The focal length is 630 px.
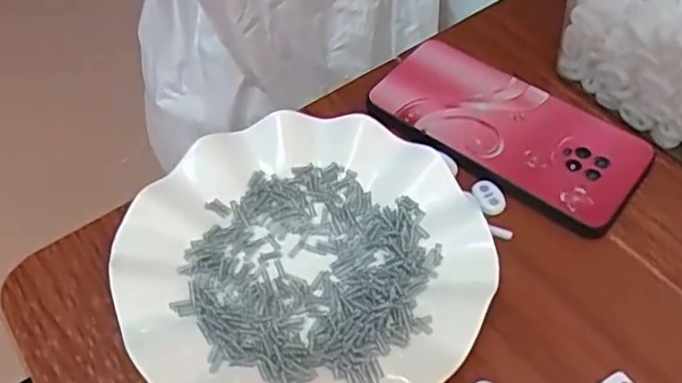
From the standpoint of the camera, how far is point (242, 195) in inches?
14.15

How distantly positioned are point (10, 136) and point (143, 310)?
1291 millimetres

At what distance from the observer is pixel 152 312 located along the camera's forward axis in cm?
31.0

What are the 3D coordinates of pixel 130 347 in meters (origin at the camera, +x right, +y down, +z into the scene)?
(-0.098, 0.072, 0.293)

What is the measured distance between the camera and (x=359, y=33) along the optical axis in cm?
68.0

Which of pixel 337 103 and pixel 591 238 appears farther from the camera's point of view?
pixel 337 103

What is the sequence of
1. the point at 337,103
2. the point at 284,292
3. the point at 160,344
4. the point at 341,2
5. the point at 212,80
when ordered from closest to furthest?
the point at 160,344, the point at 284,292, the point at 337,103, the point at 341,2, the point at 212,80

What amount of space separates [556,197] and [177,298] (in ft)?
0.70

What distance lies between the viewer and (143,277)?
322 millimetres

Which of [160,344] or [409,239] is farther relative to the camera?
[409,239]

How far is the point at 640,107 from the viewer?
38.2cm

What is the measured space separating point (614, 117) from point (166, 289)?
0.29 meters

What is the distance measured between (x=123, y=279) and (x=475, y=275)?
176 millimetres

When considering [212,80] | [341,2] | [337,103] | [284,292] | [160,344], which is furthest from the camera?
[212,80]

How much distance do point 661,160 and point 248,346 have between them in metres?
0.26

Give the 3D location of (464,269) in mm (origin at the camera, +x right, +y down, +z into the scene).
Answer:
(62, 39, 316)

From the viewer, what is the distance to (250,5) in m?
0.65

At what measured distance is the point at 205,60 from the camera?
72.2cm

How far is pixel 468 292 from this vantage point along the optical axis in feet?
1.00

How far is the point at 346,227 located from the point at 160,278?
4.04 inches

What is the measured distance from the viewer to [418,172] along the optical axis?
0.36m

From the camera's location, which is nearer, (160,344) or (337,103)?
(160,344)

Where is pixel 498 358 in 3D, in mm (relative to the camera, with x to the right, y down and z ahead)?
(78, 83, 313)
